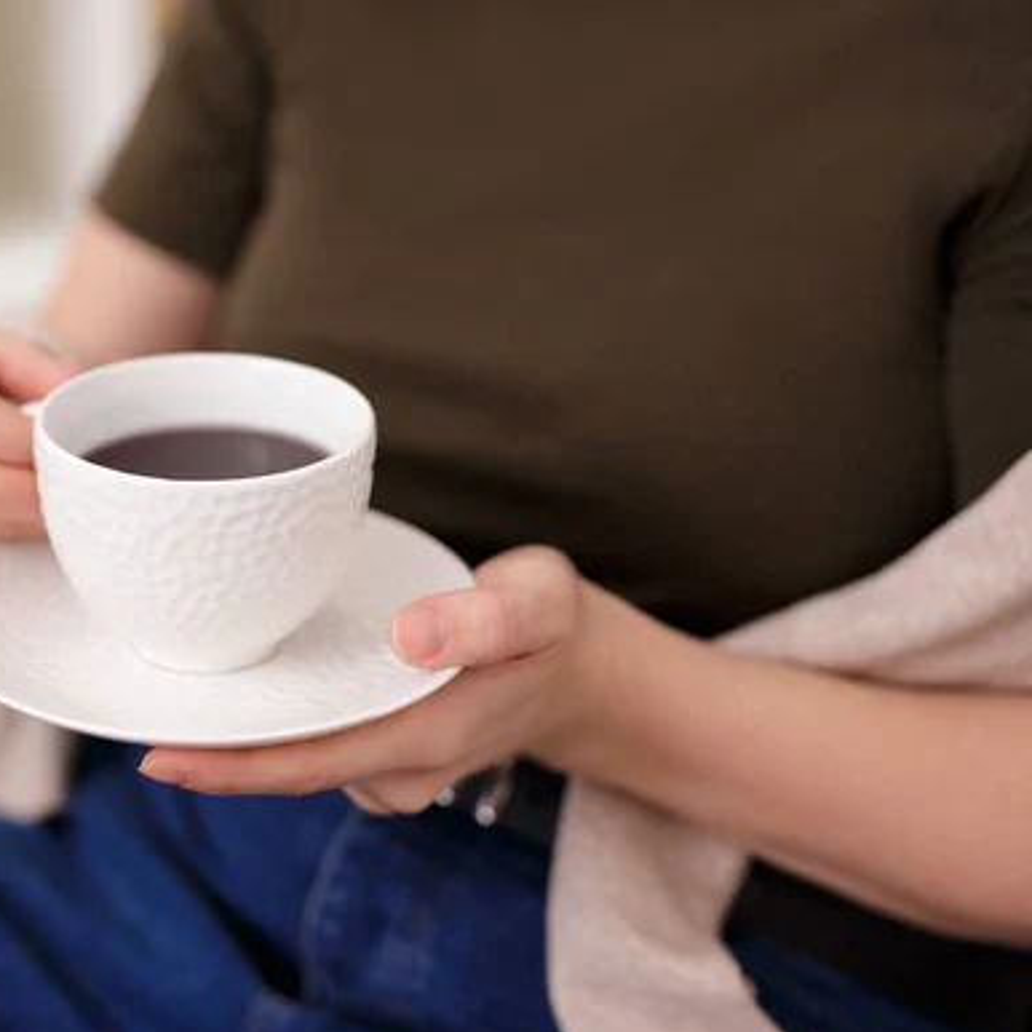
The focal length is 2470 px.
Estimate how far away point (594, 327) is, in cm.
81.6
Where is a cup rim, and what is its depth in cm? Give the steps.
Pixel: (204, 482)
Opposite edges: (36, 421), (372, 426)
Span in the image = √((372 − 36)² + (426 − 421)²) = 336 px
Physical span ≈ 8.8 cm
Depth = focal length × physical span ÷ span in the image = 2470 × 8.8 ÷ 336 = 64.7 cm
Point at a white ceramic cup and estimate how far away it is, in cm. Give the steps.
Pixel: (204, 530)
Opposite edges: (46, 517), (367, 493)
Span in the image = √((367 − 46)² + (517 − 493)²) = 322 px
Physical span ≈ 8.6 cm
Depth = focal length × physical span ÷ span in the image = 2470 × 8.6 ÷ 322 = 66.0 cm
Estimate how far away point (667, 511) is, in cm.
80.5
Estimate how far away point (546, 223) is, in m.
0.837
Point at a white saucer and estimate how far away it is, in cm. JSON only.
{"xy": [169, 707], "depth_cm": 66.2}
